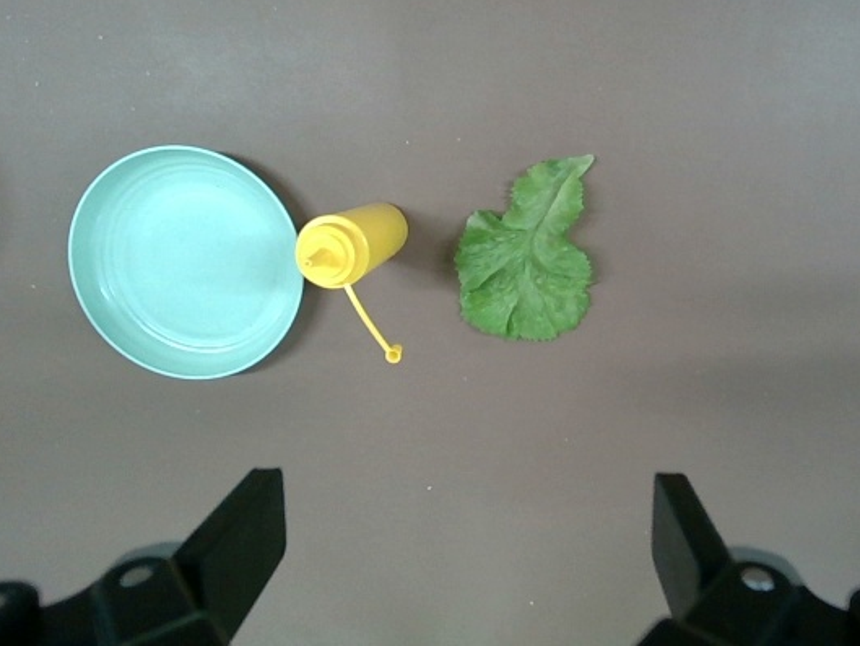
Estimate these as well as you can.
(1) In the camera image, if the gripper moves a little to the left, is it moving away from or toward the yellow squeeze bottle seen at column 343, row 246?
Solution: toward
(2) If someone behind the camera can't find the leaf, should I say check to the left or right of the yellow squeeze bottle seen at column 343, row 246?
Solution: right
